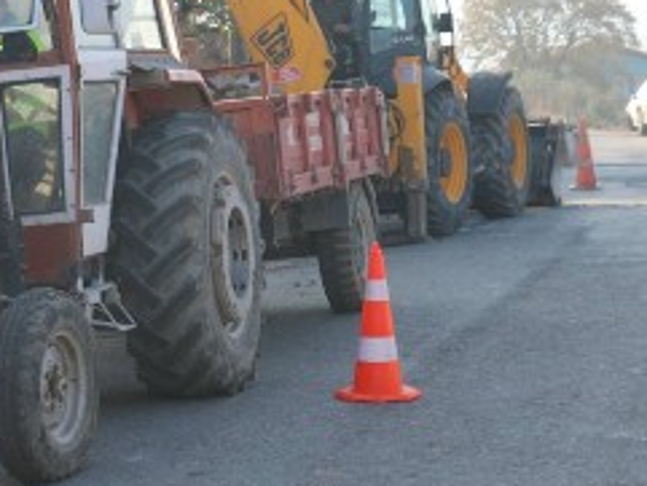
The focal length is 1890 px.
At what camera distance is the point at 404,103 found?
56.9ft

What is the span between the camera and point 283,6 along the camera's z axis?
49.2 feet

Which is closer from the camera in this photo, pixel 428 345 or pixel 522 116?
pixel 428 345

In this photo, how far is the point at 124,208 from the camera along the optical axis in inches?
363

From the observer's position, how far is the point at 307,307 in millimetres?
13962

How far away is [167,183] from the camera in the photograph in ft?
30.4

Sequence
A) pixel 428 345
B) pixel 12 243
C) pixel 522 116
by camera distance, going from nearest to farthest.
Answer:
pixel 12 243 → pixel 428 345 → pixel 522 116

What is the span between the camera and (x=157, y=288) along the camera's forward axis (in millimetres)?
9174

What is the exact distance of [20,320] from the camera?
25.5 feet

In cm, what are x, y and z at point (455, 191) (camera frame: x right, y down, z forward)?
(132, -51, 1905)

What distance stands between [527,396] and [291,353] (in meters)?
2.24

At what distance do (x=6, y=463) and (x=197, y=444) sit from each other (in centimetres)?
117

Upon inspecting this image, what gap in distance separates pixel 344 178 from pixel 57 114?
4.45 m

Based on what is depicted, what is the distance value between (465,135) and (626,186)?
8.05 meters

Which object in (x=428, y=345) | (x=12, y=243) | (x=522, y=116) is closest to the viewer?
(x=12, y=243)

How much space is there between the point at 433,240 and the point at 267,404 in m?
8.82

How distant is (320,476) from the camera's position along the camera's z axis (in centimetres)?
799

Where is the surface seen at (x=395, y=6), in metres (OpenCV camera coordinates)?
(0.71, -2.32, 18.55)

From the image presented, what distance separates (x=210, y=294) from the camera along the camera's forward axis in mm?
9403

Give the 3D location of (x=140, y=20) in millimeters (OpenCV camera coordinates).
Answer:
(-957, -1167, 9880)

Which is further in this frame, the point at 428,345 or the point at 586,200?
the point at 586,200

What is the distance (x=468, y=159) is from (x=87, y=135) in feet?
35.0
